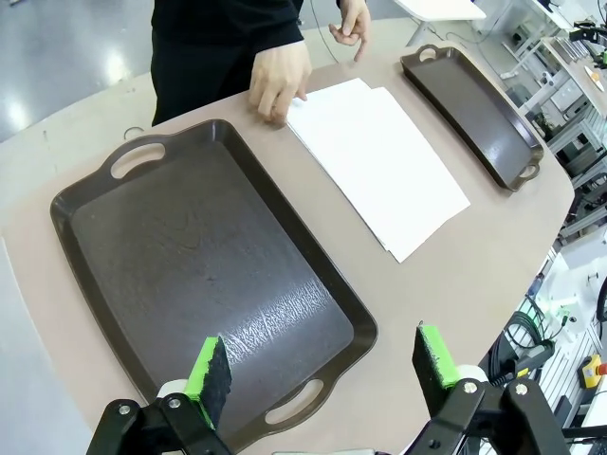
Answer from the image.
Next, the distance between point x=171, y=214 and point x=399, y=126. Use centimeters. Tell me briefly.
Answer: The distance of point x=171, y=214 from point x=399, y=126 is about 44.5 cm.
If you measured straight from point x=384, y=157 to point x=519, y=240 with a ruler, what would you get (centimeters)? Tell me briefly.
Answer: Going straight from point x=384, y=157 to point x=519, y=240 covers 34.0 cm.
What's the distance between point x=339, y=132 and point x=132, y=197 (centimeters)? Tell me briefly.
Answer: Measured in 3D, the distance from point x=339, y=132 to point x=132, y=197 is 35.0 cm.
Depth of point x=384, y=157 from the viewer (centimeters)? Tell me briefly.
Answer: The camera sees point x=384, y=157 at a depth of 57.7 cm.
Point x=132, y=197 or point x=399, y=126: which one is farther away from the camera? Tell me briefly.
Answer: Ranking point x=132, y=197 and point x=399, y=126 by depth, the farther comes out as point x=399, y=126.
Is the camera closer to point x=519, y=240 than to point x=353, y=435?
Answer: No
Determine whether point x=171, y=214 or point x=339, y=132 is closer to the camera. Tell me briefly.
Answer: Measured from the camera, the closer of point x=171, y=214 and point x=339, y=132 is point x=171, y=214.
